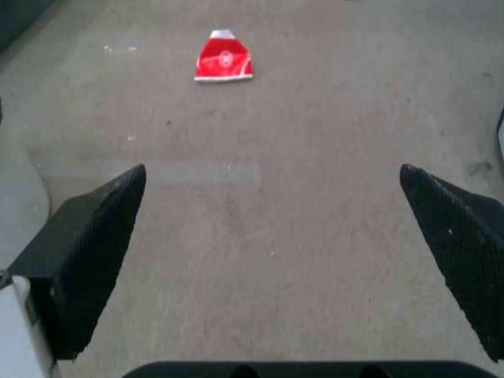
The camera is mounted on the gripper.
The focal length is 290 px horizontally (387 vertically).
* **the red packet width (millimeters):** 150
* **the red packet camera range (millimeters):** 821
